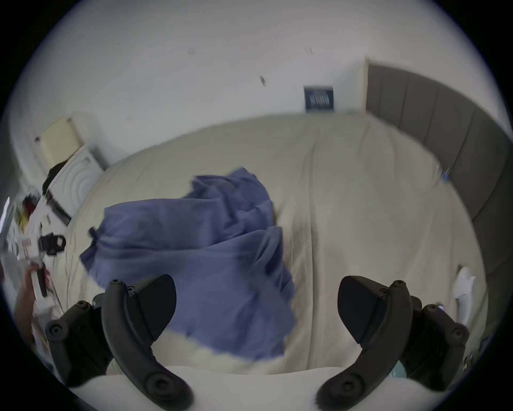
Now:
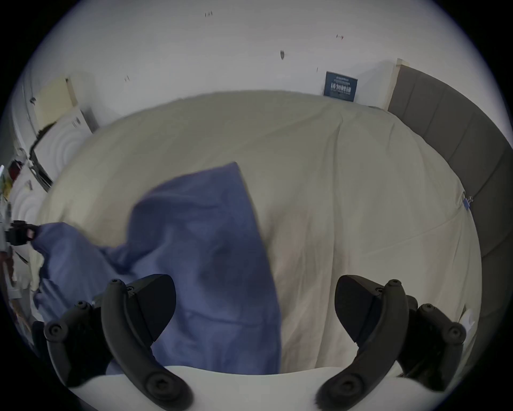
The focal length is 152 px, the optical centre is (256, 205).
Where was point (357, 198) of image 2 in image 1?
[328, 194]
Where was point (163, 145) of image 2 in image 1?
[182, 178]
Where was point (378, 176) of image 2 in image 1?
[348, 174]
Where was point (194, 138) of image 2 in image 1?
[206, 171]
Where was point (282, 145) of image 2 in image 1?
[272, 167]
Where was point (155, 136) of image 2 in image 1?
[173, 172]
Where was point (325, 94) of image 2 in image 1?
[307, 108]
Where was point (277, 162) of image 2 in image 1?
[269, 180]
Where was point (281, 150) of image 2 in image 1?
[272, 171]
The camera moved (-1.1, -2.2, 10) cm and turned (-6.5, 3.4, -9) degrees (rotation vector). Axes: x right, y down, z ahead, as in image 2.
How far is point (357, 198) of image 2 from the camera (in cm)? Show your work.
Same point in image 1: (328, 194)
Lens distortion: too large to triangulate
Estimated depth ≈ 18.5 cm
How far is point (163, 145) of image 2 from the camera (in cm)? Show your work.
Same point in image 1: (182, 178)
Lens distortion: too large to triangulate
Estimated depth ≈ 29.7 cm
